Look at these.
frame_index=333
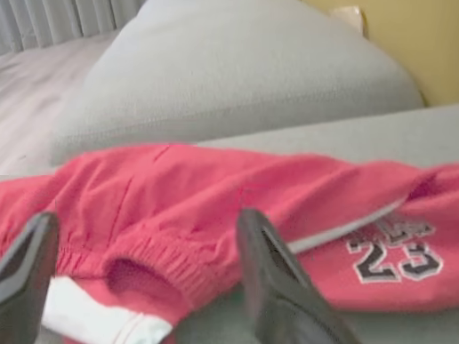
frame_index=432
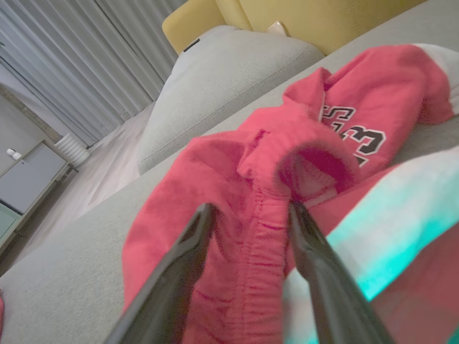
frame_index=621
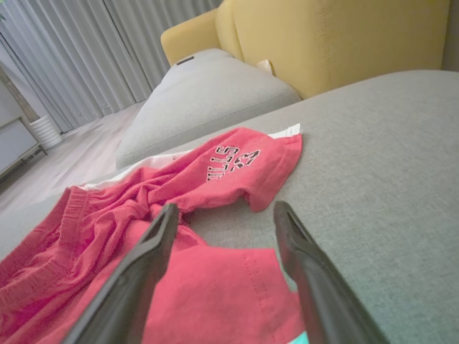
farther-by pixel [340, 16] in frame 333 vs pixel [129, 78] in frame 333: 10.5 in
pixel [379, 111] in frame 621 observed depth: 11.8 in
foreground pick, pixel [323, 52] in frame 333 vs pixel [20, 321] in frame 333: pixel [20, 321] in frame 333
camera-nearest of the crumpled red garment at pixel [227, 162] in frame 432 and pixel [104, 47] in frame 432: the crumpled red garment at pixel [227, 162] in frame 432
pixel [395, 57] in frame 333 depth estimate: 31.4 in
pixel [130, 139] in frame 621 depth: 27.0 in
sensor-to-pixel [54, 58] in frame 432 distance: 130.5 in
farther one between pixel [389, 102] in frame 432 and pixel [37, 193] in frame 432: pixel [37, 193] in frame 432
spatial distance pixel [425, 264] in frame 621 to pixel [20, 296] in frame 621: 11.3 in
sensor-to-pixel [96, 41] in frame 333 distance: 131.0 in
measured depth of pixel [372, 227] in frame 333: 9.1 in
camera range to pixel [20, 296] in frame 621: 6.6 in
